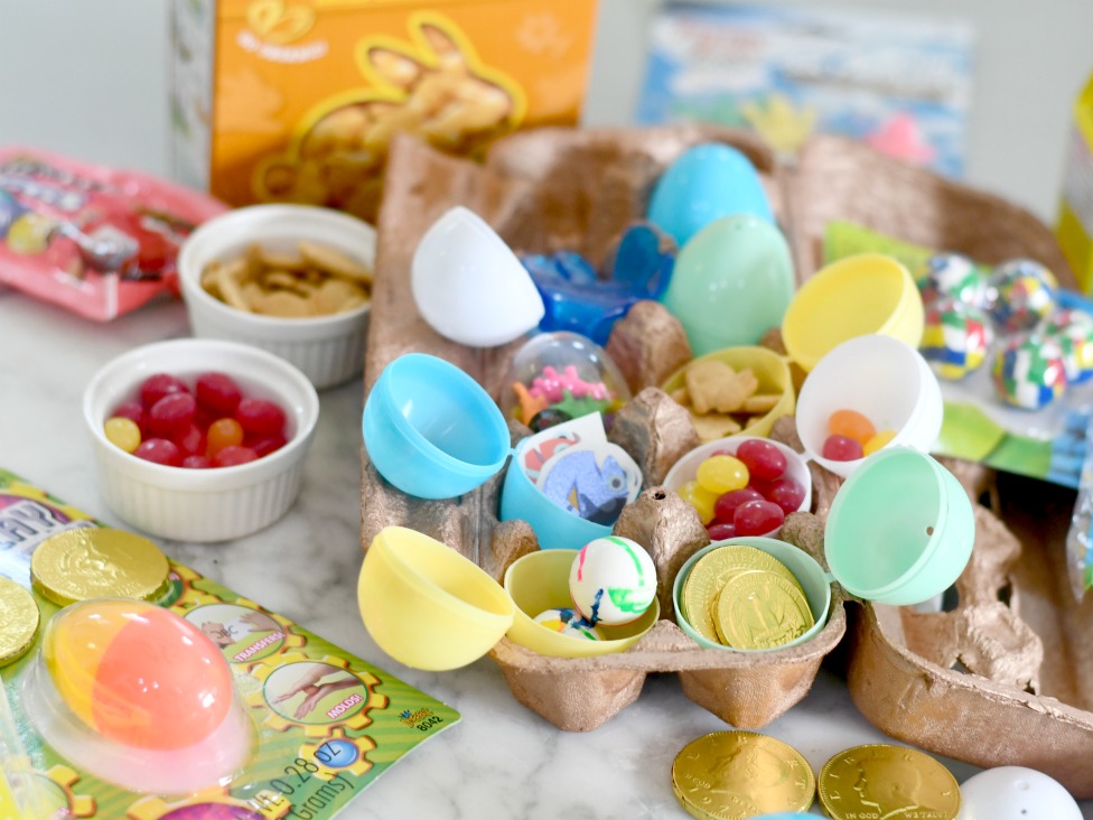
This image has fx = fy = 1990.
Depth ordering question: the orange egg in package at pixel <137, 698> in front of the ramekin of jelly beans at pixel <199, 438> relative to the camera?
yes
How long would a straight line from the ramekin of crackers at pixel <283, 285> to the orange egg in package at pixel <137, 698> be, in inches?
8.3
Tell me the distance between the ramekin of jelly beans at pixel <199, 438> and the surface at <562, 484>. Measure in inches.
4.8
